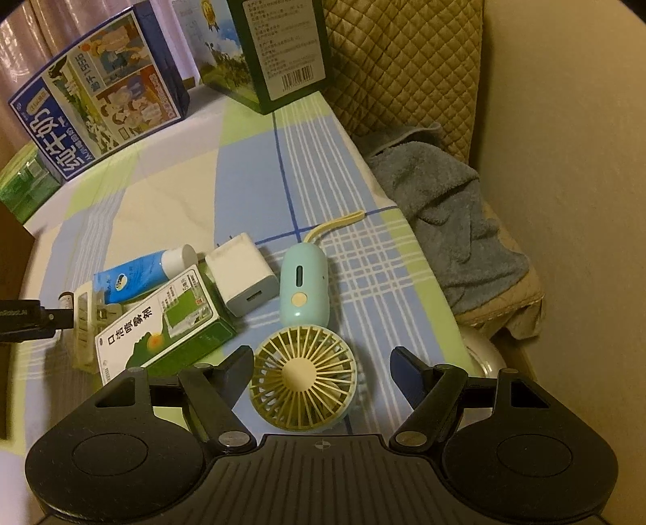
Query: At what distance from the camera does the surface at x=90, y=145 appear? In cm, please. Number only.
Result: 37.1
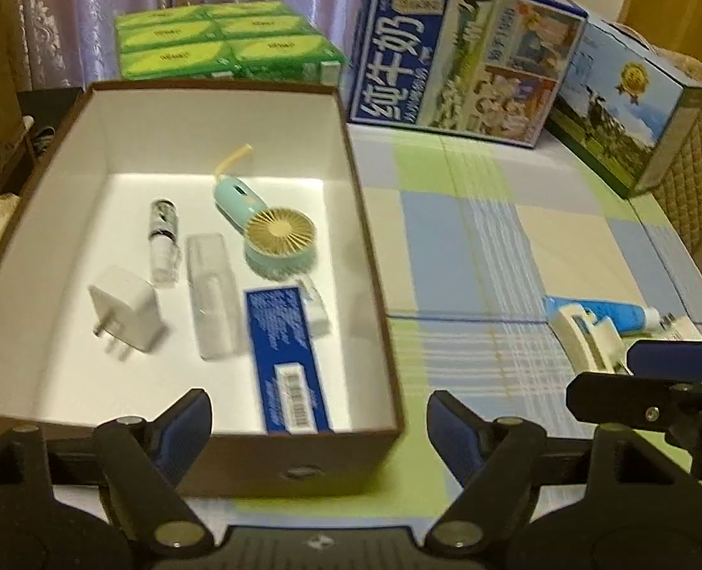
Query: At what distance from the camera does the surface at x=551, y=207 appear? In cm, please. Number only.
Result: 56.5
